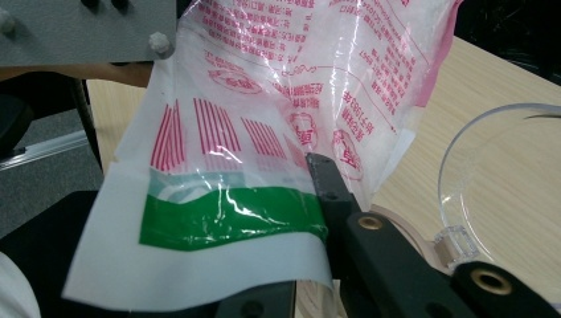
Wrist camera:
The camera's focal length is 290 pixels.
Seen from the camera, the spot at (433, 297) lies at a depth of 5 cm.
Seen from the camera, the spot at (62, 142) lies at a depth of 125 cm.
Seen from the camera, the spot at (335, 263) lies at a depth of 8 cm.
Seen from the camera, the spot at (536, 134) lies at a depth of 35 cm.
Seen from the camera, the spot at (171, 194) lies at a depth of 7 cm.
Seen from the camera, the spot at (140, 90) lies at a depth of 42 cm.
